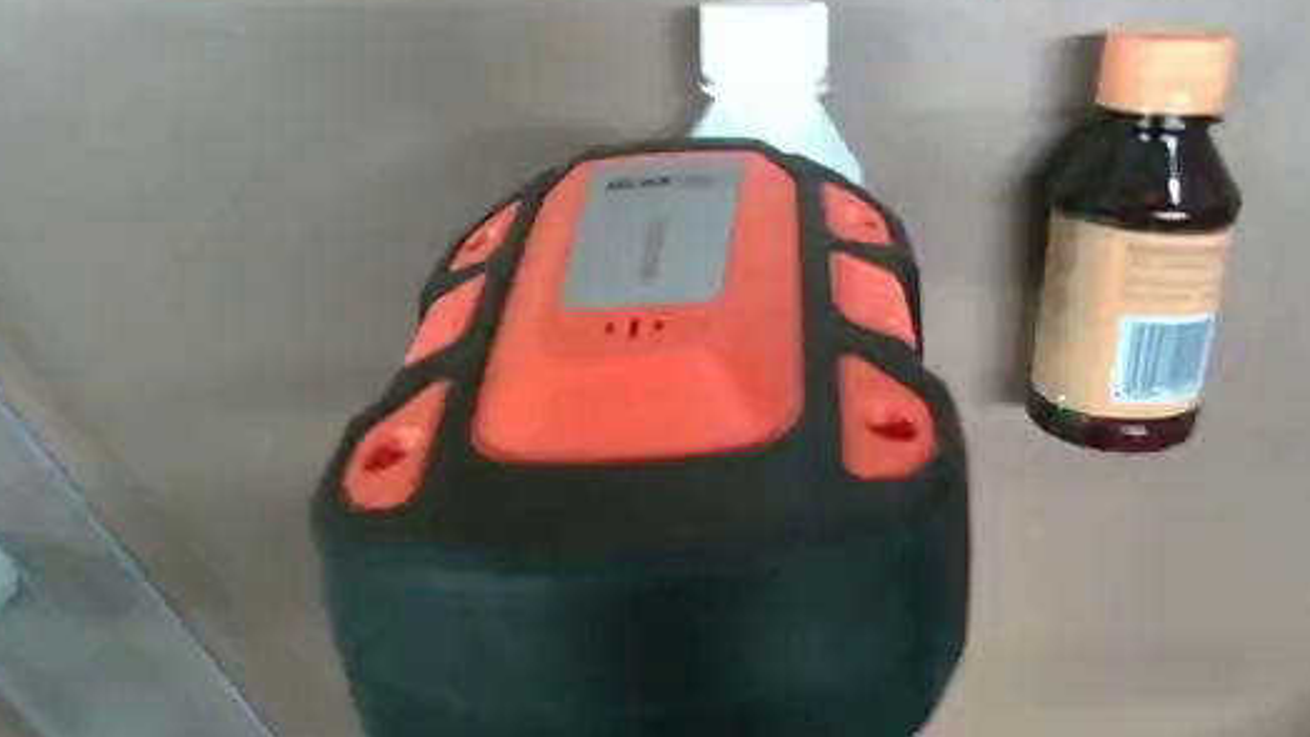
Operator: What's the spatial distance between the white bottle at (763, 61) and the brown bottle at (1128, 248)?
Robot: about 94 mm
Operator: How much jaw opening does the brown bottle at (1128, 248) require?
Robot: about 41 mm
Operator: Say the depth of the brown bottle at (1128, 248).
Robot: about 223 mm
